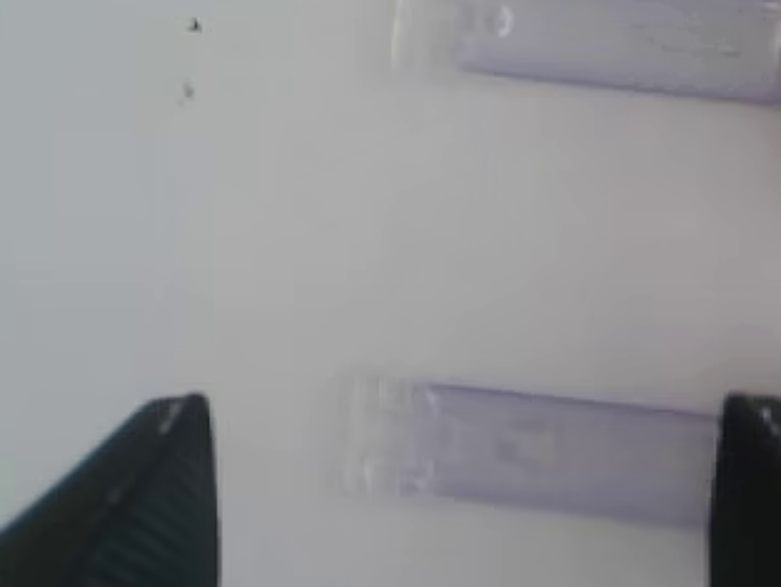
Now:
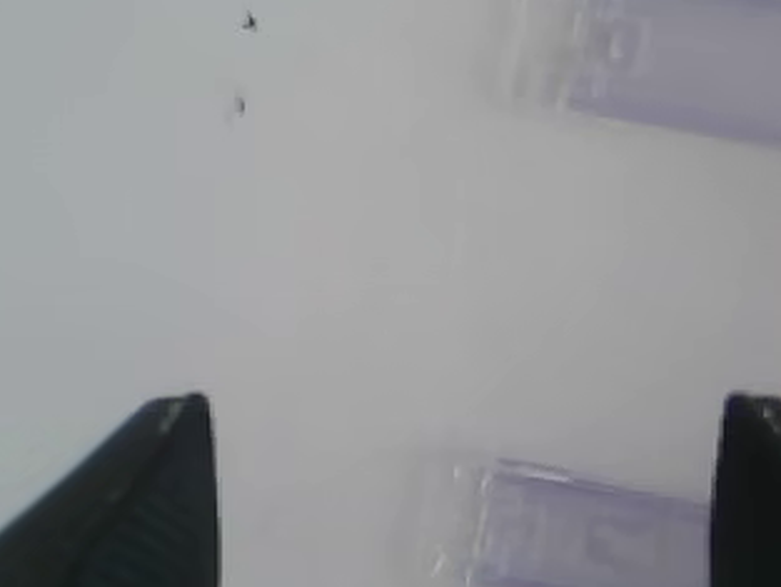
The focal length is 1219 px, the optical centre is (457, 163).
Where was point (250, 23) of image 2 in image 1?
[195, 27]
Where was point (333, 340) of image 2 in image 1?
[269, 283]
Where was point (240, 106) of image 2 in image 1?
[188, 93]
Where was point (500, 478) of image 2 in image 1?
[417, 393]
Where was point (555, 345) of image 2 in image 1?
[454, 269]
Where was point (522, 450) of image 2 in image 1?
[434, 365]
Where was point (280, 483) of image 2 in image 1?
[227, 418]
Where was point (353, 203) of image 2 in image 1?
[281, 164]
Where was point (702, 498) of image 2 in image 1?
[587, 392]
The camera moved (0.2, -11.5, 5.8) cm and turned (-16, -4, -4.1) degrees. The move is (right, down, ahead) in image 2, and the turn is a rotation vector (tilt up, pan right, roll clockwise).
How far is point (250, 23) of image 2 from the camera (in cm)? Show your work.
In image 1: (195, 27)
Lens distortion: small
Without the rotation = (195, 27) rotated by (16, 4, 4.1) degrees = (291, -351)
Parallax in y = -351 − 23 = -374 px
Pixels from centre = -351 − 163 = -514 px
Depth = (focal length × move down − pixels from centre × move ahead) ÷ parallax = (1219 × (-11.5) − (-514) × 5.8) ÷ (-374) = (-14018.5 − (-2981.2)) ÷ (-374) = -11037.3 ÷ (-374) = 29.5 cm
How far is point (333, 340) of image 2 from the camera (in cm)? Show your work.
In image 1: (269, 283)
Lens distortion: small
Without the rotation = (269, 283) rotated by (16, 4, 4.1) degrees = (358, -71)
Parallax in y = -71 − 340 = -411 px
Pixels from centre = -71 − 163 = -234 px
Depth = (focal length × move down − pixels from centre × move ahead) ÷ parallax = (1219 × (-11.5) − (-234) × 5.8) ÷ (-411) = (-14018.5 − (-1357.2)) ÷ (-411) = -12661.3 ÷ (-411) = 30.8 cm
